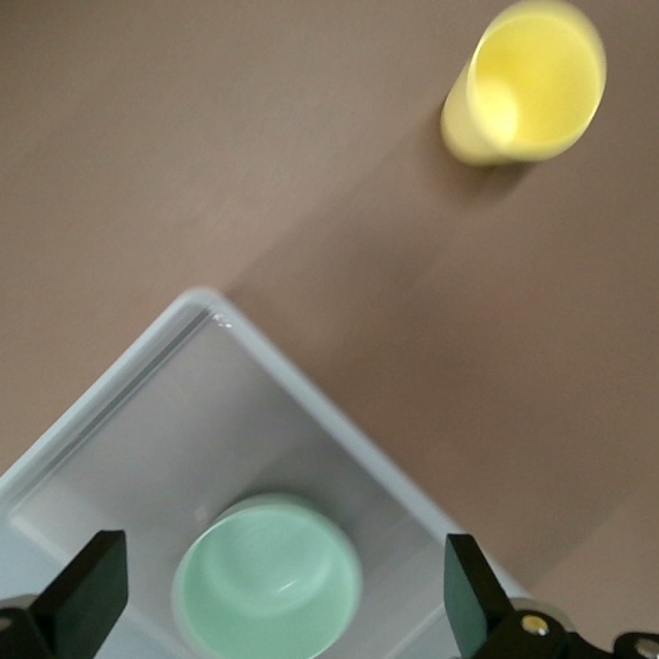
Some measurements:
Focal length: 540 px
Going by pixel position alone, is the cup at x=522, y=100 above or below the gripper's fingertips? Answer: Above.
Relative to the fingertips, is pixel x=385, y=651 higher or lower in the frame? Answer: Lower.
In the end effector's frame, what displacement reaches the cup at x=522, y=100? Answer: 143 millimetres to the right, 203 millimetres up, 209 millimetres forward.
